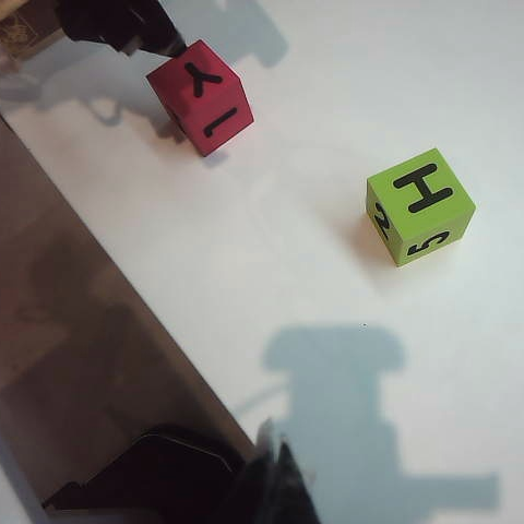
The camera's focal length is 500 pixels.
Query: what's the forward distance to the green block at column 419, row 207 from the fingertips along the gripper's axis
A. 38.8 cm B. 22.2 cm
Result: B
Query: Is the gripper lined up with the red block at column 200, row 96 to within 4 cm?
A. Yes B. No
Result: B
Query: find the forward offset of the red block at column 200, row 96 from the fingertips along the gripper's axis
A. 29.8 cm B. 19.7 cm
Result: A
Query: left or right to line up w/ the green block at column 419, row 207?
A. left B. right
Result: B
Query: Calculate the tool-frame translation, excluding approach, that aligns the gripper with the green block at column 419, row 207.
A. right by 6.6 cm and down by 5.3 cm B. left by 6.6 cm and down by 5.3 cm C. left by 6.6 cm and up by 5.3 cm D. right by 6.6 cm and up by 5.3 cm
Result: A
